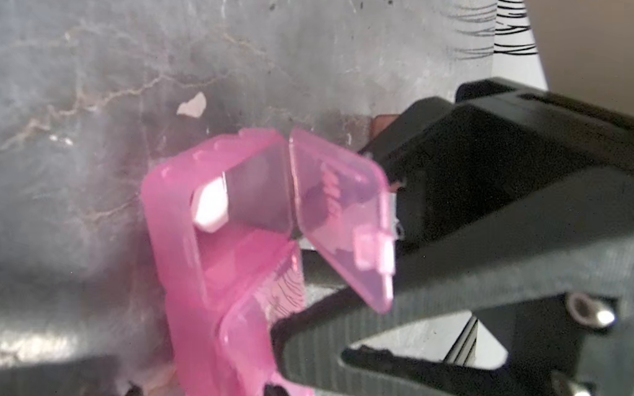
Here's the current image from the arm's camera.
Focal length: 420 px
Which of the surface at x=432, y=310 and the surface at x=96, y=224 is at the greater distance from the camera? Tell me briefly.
That would be the surface at x=432, y=310.
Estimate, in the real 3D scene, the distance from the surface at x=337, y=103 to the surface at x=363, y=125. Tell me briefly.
Straight line: 3.6 cm.
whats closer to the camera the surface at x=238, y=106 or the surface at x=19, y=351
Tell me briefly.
Pretty sure it's the surface at x=19, y=351.
